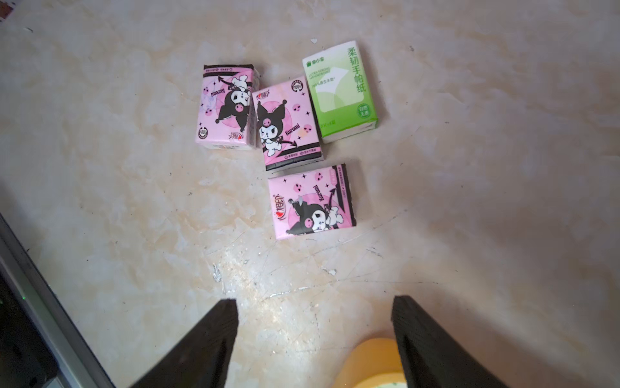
If the arm swaps the places of the green-and-white pack located at column 334, row 68 and the pink tissue pack located at column 227, row 122, which way does the green-and-white pack located at column 334, row 68 travel in the image, left or right?
Left.
If the pink tissue pack located at column 227, row 122 were slid left in the camera's view with the gripper held still, would the two get closer?
No.
